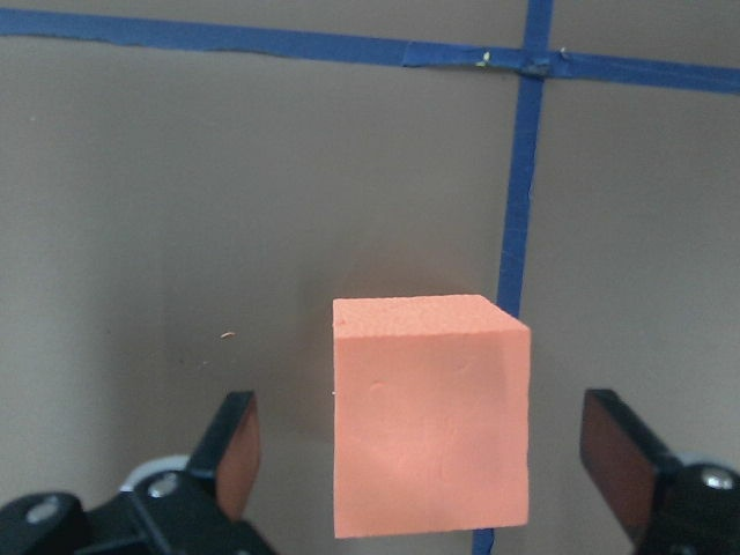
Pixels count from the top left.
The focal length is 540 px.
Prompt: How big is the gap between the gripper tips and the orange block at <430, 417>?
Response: 0.2 in

